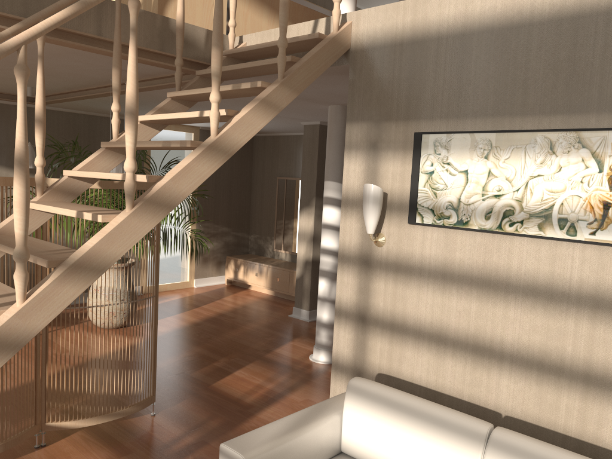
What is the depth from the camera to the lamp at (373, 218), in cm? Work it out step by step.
Opposite edges: (373, 184), (375, 245)
Real size parallel to the image plane ≈ 34.1 cm
Size in pixels = sqrt((375 - 373)^2 + (245 - 184)^2) = 61 px
Focal length ≈ 530 px
Distance from the camera = focal length * real size / size in pixels = 530 * 34.1 / 61 = 296.3 cm
